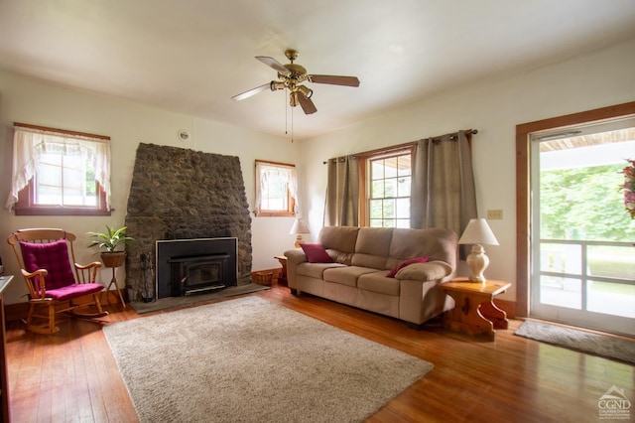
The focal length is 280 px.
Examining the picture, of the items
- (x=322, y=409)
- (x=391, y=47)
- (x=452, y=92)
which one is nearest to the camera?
(x=322, y=409)

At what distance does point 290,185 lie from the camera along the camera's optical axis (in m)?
5.93

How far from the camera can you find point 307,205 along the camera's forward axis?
6.09 metres

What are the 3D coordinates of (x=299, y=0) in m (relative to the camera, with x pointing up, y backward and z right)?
(1.60, -2.16, -0.14)

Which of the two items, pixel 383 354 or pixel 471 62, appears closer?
pixel 383 354

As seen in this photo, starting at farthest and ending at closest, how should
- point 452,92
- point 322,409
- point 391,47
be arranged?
point 452,92, point 391,47, point 322,409

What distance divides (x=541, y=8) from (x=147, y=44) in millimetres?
3411

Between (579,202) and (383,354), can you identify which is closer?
(383,354)

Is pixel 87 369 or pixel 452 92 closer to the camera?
pixel 87 369

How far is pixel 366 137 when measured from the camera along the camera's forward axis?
4.98m

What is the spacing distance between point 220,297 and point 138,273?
118 centimetres

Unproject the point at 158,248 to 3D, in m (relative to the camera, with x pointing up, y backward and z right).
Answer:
(-0.54, -4.17, -2.33)

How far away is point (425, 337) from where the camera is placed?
2822mm

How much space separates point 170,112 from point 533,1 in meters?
4.59

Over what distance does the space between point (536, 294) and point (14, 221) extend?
6115mm

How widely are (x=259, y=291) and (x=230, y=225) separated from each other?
1.25 m

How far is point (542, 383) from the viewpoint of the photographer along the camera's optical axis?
2.01 m

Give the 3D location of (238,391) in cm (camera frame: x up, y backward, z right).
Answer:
(-122, -193, -53)

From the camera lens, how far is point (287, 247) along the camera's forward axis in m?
5.91

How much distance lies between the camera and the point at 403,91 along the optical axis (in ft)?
12.5

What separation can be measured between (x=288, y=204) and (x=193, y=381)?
4160 millimetres

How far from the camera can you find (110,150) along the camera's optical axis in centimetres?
395

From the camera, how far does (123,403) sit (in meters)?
1.82
